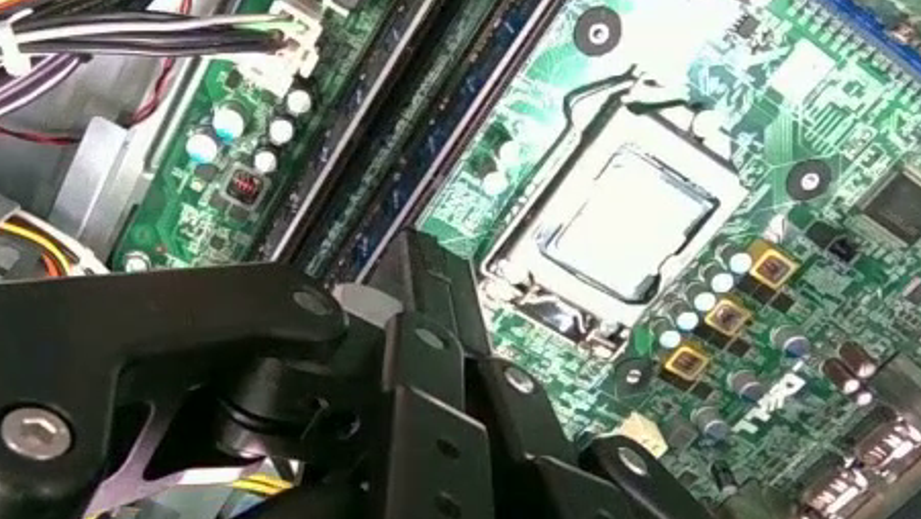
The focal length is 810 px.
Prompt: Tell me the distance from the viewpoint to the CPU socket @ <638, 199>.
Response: 22.0cm

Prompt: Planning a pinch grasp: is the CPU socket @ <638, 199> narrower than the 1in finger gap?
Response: No

